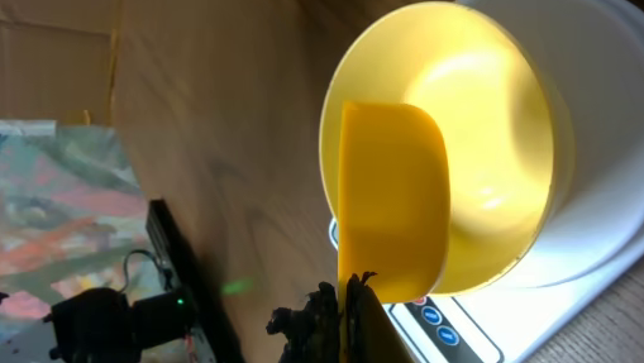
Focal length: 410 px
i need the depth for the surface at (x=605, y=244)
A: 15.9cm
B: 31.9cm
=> A
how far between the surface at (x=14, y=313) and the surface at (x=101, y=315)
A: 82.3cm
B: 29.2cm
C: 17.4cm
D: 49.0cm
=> A
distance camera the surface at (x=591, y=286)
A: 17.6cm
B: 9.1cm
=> A
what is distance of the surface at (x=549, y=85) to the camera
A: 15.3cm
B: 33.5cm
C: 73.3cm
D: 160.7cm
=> A
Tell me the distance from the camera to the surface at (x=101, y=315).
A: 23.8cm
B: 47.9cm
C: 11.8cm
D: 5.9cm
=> B
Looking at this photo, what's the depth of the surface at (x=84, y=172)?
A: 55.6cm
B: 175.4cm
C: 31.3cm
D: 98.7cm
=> D
